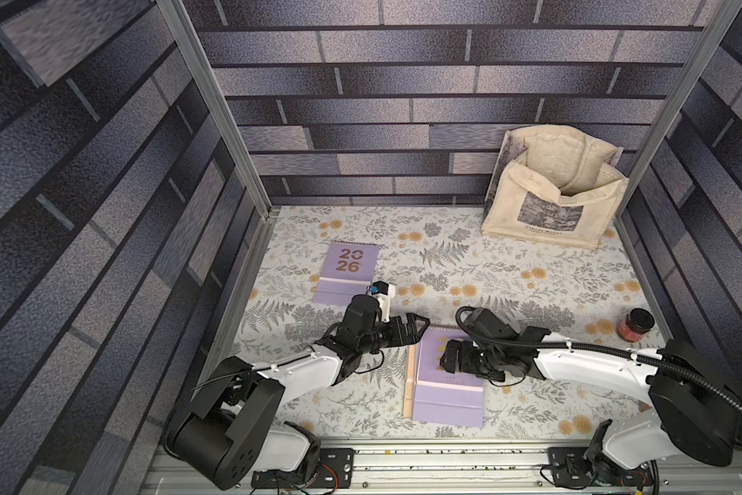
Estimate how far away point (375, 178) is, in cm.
119.2
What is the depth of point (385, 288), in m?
0.84
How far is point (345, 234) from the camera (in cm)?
116.1
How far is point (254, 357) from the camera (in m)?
0.91
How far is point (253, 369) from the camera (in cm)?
49.2
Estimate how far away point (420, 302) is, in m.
1.01
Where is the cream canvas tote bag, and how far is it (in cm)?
(562, 185), 113.5 cm
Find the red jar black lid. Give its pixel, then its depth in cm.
(637, 322), 87.6 cm
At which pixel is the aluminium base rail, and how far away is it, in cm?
(516, 482), 74.5 cm
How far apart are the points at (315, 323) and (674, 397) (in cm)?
79.2
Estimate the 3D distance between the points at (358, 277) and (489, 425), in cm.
51.3
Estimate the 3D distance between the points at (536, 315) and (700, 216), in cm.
46.2
